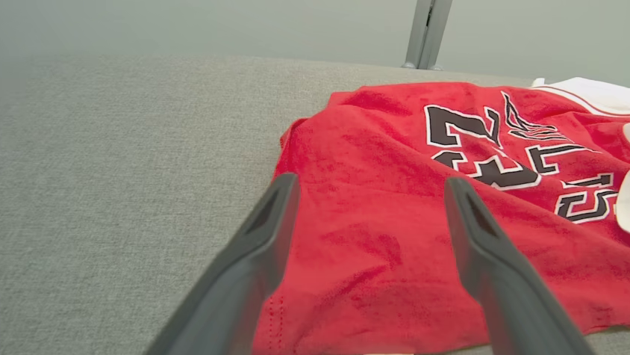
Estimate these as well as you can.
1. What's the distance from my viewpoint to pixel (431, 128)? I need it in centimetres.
28.2 cm.
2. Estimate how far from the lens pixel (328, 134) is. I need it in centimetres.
25.9 cm.
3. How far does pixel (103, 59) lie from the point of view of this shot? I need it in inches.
16.9 in.
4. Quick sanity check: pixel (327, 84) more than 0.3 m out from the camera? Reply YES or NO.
YES.
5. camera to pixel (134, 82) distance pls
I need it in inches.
14.8 in.
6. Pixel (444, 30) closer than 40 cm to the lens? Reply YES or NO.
NO.
